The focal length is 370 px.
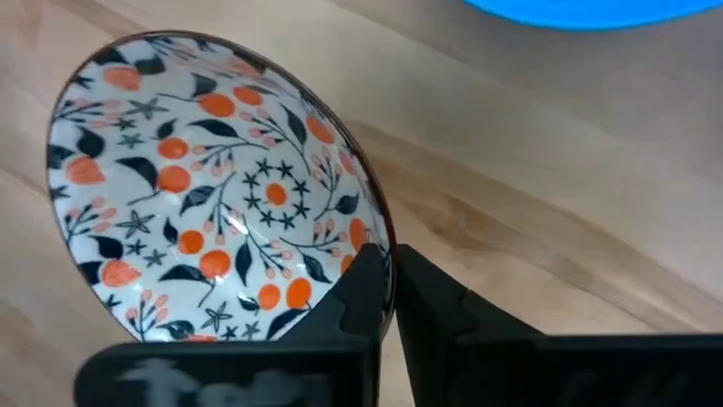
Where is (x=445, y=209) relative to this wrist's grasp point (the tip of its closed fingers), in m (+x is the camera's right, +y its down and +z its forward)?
(0.024, -0.015, 0.037)

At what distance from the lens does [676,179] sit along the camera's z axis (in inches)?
4.64

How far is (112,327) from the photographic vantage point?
8.98 inches

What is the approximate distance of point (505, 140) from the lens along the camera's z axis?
0.133m

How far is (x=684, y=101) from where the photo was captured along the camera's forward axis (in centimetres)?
11.2

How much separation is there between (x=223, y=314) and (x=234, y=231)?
0.032 m

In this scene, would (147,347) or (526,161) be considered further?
(526,161)

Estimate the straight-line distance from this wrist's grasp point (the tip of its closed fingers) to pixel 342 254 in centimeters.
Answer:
2.7

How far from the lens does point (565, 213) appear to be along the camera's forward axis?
13.2 cm

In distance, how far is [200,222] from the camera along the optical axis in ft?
0.472

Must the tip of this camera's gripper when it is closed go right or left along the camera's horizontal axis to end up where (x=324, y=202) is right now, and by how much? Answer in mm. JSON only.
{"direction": "left", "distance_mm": 23}

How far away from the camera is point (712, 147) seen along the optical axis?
0.370 feet

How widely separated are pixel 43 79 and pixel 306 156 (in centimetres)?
18.4

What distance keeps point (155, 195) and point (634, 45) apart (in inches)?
6.83

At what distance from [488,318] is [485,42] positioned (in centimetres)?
10.3

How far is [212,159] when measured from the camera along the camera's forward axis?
0.450 feet

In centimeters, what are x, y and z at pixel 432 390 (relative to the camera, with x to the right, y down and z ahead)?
(1.4, 3.6, 7.0)

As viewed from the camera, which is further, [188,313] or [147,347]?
[188,313]

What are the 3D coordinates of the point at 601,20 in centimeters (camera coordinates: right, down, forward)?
(5.6, -4.1, 8.4)

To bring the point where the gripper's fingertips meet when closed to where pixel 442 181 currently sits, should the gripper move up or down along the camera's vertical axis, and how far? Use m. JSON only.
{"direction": "up", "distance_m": 0.026}

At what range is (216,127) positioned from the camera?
0.130 metres

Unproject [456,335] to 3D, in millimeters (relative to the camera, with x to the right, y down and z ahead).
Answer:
(16, 22, 59)

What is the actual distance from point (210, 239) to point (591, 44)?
151 millimetres

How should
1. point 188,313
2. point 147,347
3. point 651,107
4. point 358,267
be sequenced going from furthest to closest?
point 188,313, point 651,107, point 358,267, point 147,347

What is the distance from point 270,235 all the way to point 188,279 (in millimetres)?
36

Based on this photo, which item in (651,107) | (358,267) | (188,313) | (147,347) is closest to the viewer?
(147,347)
